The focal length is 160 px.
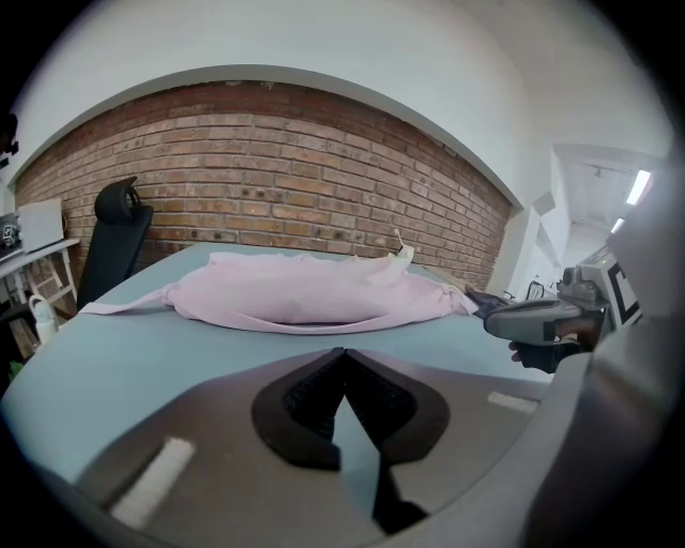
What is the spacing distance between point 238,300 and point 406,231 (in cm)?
79.3

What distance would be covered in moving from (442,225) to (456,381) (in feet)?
3.30

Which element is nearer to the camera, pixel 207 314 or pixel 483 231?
pixel 207 314

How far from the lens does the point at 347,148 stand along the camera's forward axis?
57.1 centimetres

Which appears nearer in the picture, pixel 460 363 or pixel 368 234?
pixel 460 363

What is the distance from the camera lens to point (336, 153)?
570mm

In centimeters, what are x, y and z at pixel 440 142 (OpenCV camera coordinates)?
(53.5, -69.8, 65.0)

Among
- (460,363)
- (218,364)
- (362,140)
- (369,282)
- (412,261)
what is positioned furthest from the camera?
(412,261)

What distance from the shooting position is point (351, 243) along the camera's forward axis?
0.73 meters

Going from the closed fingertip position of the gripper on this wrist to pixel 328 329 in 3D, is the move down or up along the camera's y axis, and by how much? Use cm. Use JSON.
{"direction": "down", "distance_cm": 2.6}

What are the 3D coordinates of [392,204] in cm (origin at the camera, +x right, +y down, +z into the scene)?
(24.1, -31.7, 71.2)

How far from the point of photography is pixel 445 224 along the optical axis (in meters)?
0.84

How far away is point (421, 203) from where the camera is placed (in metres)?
0.75

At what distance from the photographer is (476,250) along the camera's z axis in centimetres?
101.1

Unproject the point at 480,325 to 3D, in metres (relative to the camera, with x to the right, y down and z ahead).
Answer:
(0.332, 0.130, 0.305)

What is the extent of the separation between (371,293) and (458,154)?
3.501 feet

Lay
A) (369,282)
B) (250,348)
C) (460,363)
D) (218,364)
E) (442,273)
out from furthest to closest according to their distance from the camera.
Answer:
1. (442,273)
2. (369,282)
3. (460,363)
4. (250,348)
5. (218,364)

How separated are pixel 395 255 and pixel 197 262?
0.81 meters

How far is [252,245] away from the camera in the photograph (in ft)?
2.00

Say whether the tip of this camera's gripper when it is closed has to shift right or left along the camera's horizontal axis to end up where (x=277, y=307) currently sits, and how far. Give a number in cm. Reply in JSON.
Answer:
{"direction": "left", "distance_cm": 9.2}

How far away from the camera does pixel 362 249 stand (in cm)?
75.2

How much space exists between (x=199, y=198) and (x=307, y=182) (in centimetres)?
44.2

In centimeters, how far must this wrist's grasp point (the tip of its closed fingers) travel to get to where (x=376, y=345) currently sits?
12.3

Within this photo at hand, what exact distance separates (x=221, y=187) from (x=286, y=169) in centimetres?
26.6

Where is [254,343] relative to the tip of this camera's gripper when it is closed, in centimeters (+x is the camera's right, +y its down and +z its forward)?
(-11.6, 3.5, 6.7)

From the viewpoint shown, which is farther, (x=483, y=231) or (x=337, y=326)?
(x=483, y=231)

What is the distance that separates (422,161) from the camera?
0.67m
